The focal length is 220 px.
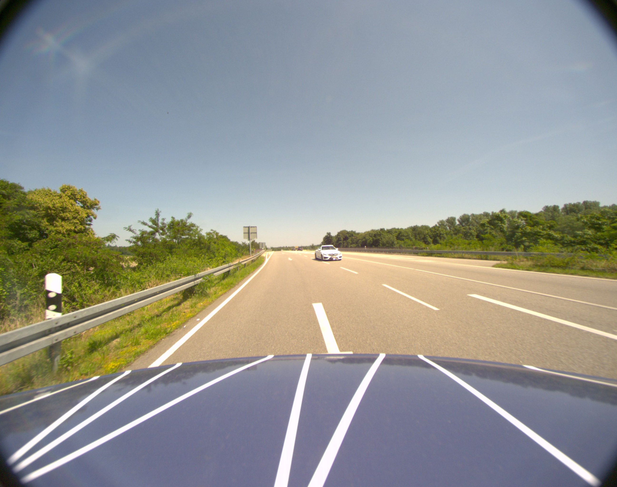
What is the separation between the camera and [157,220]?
20.2 meters

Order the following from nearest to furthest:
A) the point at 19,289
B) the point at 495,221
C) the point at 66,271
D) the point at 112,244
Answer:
1. the point at 19,289
2. the point at 66,271
3. the point at 112,244
4. the point at 495,221

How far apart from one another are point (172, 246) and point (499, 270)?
23.0m

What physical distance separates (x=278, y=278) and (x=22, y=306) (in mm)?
8047

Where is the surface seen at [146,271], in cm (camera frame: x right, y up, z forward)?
(-1042, -163, 1381)

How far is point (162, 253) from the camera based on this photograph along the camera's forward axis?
17992 millimetres

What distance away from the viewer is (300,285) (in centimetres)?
907

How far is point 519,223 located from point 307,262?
79.0 feet

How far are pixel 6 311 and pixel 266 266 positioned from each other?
13126 mm

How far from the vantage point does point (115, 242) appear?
9200 millimetres

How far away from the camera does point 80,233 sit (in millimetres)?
23233

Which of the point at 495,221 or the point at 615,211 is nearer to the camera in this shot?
the point at 615,211

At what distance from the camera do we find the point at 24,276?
5.44 metres

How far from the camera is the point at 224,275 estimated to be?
408 inches

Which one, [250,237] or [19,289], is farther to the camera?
[250,237]

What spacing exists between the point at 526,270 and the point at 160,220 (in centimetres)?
2538

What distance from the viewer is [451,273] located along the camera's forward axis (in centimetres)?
1051

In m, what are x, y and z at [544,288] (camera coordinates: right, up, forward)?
(7.35, -1.33, 6.79)

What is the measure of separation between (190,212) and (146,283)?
13.8 m

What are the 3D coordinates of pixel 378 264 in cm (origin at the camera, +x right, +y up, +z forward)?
(492, -132, 1553)

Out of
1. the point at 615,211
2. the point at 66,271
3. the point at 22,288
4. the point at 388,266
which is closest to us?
the point at 22,288

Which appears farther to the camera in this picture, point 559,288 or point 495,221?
point 495,221

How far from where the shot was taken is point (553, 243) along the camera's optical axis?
20.5 metres
